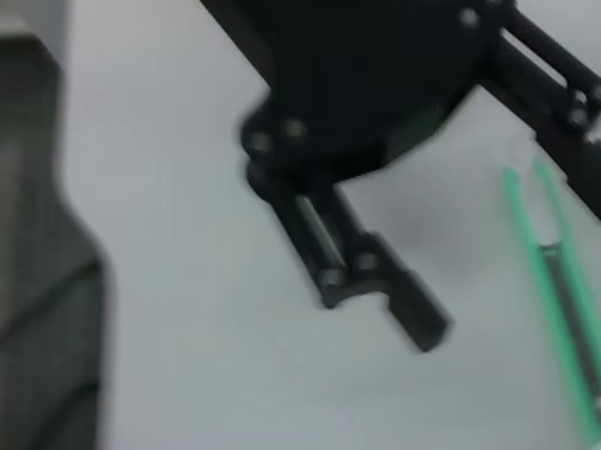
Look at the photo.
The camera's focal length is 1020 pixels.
How far from the camera would you say pixel 5,237 is? Answer: 146.7 cm
How much extra depth does pixel 117,352 have over pixel 320,249? Answer: 9.6 cm
How do pixel 532,317 and pixel 557,149 compare, which is closer to the camera? Answer: pixel 557,149
Give me the range from the camera to pixel 295,176. Answer: 27.2 cm
need distance pixel 5,237 to pixel 307,298 Answer: 118.3 cm
Pixel 307,298: less than 10 cm from camera? (Y/N) Answer: N
I want to know how far pixel 320,249 is from pixel 557,149. Answer: 7.4 cm
